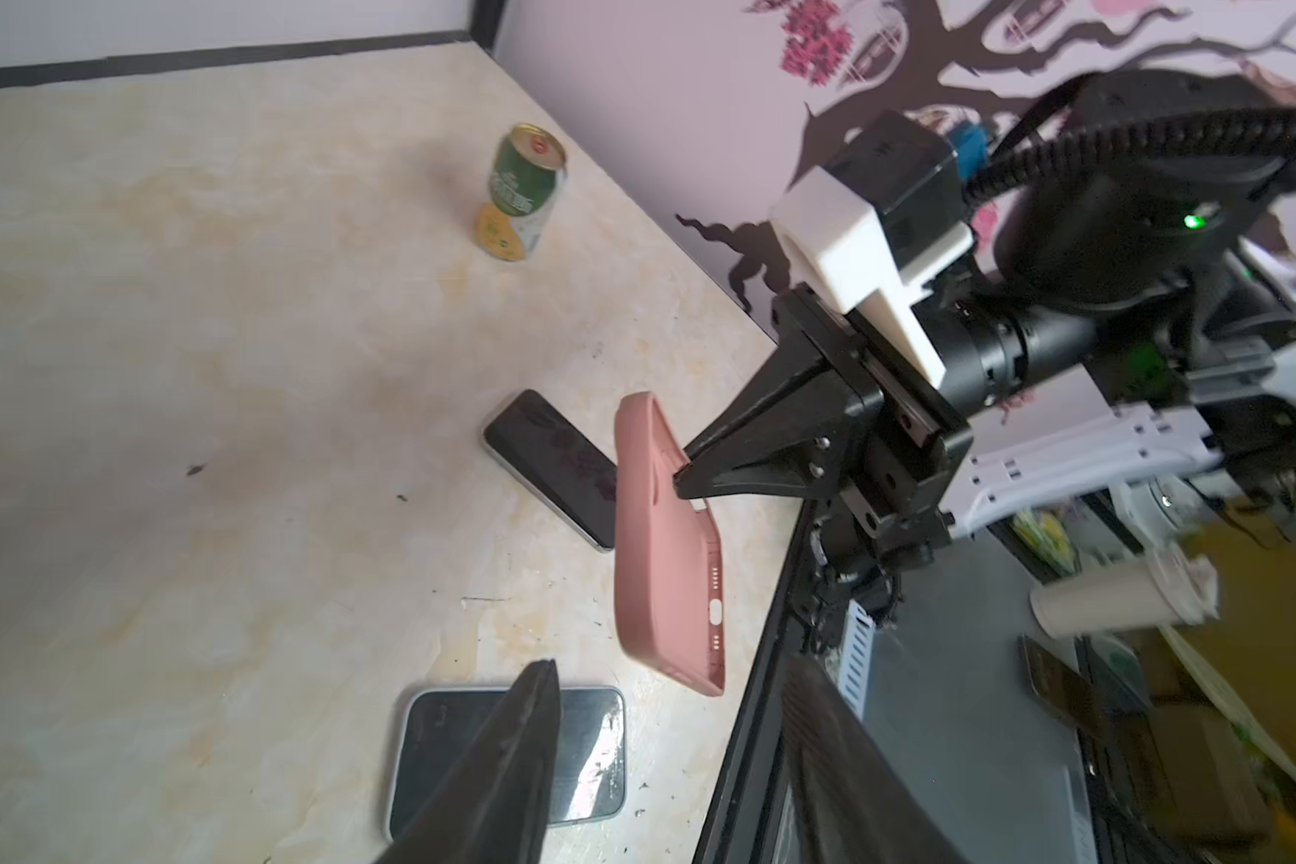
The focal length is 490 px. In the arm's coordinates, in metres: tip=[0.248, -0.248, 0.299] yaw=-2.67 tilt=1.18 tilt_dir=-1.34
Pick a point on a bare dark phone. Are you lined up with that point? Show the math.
Bare dark phone: pixel (535, 443)
Where the gripper would land if it went straight down: (428, 770)
Offset right in the image ≈ 0.029 m
Offset up in the image ≈ 0.223 m
Image right, in the arm's axes = (cos(yaw), sin(yaw)) = (cos(-2.67), sin(-2.67)) = (-0.891, -0.454)
Image up, in the arm's axes = (-sin(yaw), cos(yaw)) = (0.454, -0.891)
Move = offset right · image right + offset up · image up = 0.029 · (-0.891, -0.454) + 0.223 · (0.454, -0.891) = (0.075, -0.212) m
Goal = tip + move = (0.248, -0.248) + (0.075, -0.212) = (0.323, -0.460) m
Length of the move = √(0.075² + (-0.212)²) = 0.225 m
Lined up (within 0.02 m)? 0.225 ≥ 0.02, so no
